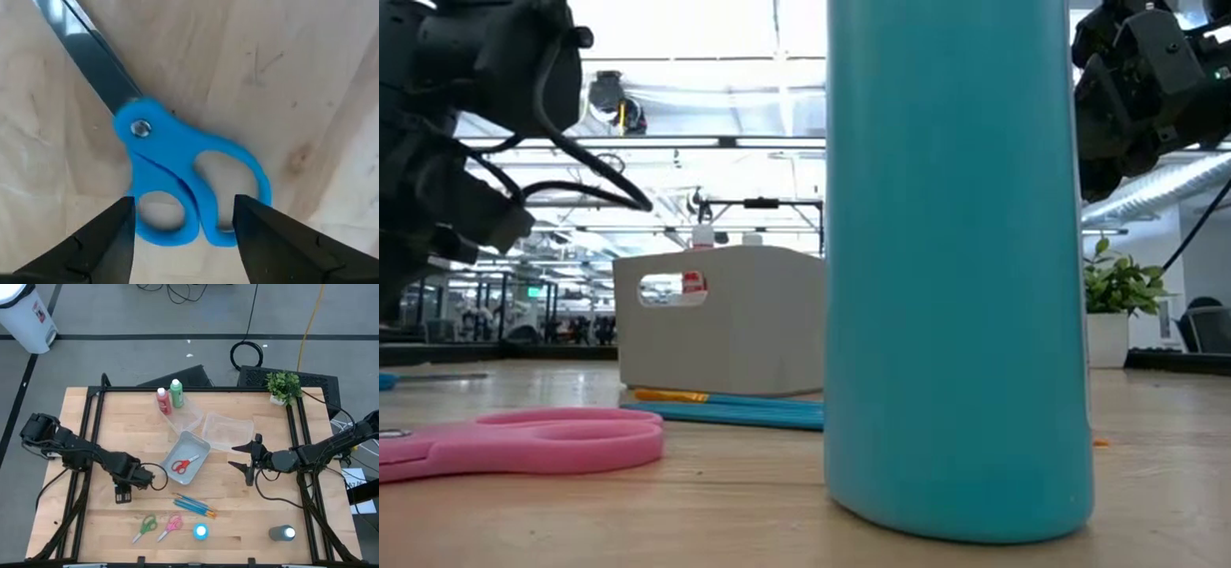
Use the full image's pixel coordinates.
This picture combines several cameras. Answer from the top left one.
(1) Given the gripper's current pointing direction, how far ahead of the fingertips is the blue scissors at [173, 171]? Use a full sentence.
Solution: Only counting the approach direction, the blue scissors at [173, 171] is forward of the fingertip plane by 5 millimeters.
